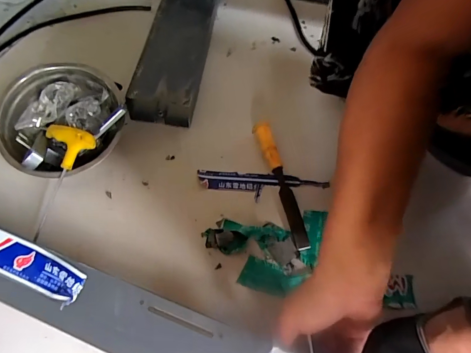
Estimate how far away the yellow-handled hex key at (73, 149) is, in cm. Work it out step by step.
Edges: (97, 137), (33, 240)
True size ~ 17.1 cm
Size in the image = sqrt((97 - 33)**2 + (240 - 137)**2) = 121 px
Focal length ~ 330 px
Distance from the camera = focal length * true size / size in the image = 330 * 17.1 / 121 = 46.6 cm
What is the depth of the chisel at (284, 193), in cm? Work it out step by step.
Edges: (259, 123), (304, 249)
True size ~ 19.5 cm
Size in the image = sqrt((304 - 259)**2 + (249 - 123)**2) = 134 px
Distance from the camera = focal length * true size / size in the image = 330 * 19.5 / 134 = 48.0 cm
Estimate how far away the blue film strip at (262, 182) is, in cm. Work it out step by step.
Edges: (198, 180), (329, 186)
True size ~ 19.5 cm
Size in the image = sqrt((329 - 198)**2 + (186 - 180)**2) = 131 px
Distance from the camera = focal length * true size / size in the image = 330 * 19.5 / 131 = 49.1 cm
